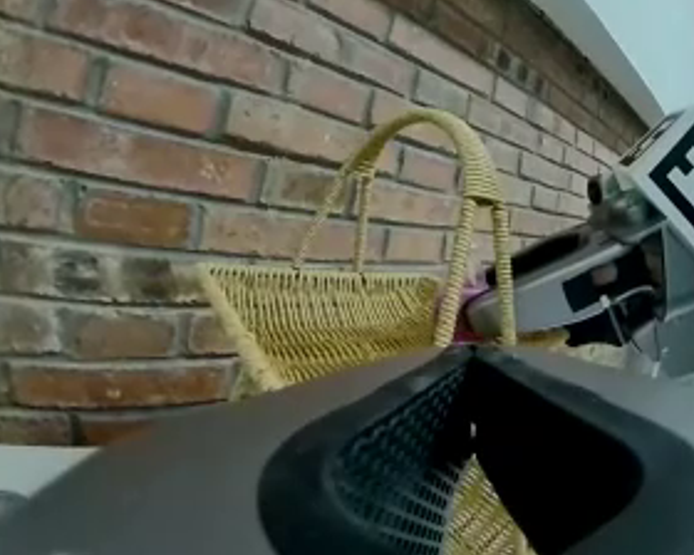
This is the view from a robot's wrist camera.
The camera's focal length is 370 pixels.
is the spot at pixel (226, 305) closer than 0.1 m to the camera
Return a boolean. false
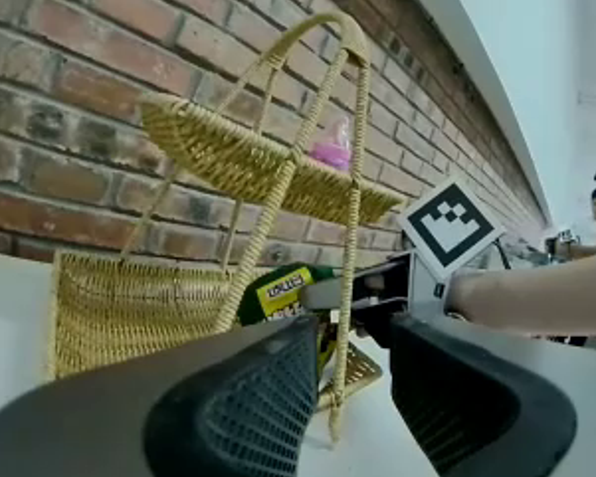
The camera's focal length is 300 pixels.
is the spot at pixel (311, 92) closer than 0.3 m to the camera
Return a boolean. false
